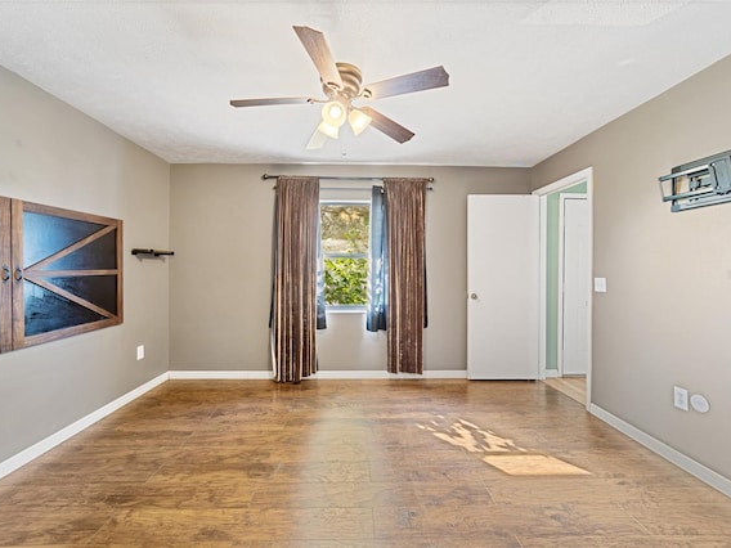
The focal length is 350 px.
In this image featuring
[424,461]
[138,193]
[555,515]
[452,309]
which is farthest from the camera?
[452,309]

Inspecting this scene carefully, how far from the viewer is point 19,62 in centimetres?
204

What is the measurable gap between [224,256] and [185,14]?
270cm

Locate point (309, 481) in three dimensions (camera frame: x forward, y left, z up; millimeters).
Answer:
(2097, 334, -1234)

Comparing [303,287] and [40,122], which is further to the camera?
[303,287]

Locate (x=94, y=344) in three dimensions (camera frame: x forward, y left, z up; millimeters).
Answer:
(2870, 2218, -574)

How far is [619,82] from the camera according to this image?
2.27m

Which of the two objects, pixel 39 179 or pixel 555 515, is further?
pixel 39 179

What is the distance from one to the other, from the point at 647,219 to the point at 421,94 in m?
1.82

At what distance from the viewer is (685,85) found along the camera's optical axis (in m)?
2.23

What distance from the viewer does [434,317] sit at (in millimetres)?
4099

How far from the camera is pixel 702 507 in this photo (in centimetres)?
190

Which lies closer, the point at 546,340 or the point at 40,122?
the point at 40,122

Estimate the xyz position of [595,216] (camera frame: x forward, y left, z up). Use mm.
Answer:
(3045, -1956, 487)

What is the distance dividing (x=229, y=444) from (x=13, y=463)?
4.11 ft

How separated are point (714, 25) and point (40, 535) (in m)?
4.07

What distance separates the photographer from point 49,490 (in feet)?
6.53

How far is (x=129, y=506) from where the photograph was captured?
1.88 m

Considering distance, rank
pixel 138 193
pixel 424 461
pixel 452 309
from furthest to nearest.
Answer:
pixel 452 309 > pixel 138 193 > pixel 424 461

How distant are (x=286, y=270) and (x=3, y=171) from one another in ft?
7.52

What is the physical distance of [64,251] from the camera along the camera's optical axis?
8.35ft

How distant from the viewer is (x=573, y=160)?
11.0ft

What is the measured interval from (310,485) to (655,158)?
10.2 feet
